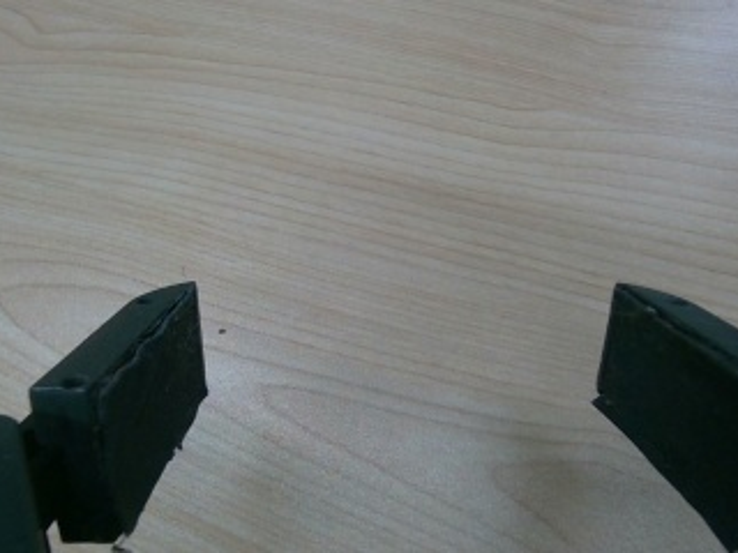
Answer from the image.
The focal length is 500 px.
### Is it the spot at pixel x=450, y=118 or the spot at pixel x=556, y=388 that's closer to the camera?
The spot at pixel x=556, y=388

### For this image, determine the depth of the spot at pixel x=554, y=127. I need it in cm. Round it. Say it as you would aloud.
Eighteen centimetres

### The spot at pixel x=328, y=141 and the spot at pixel x=51, y=79: distance? I need it in cm. Round it. Say it as you would aloud.
Twelve centimetres

### The spot at pixel x=328, y=141 is how far from the camera? I need it in cm. Round it. Say it as you would aloud.
Seventeen centimetres

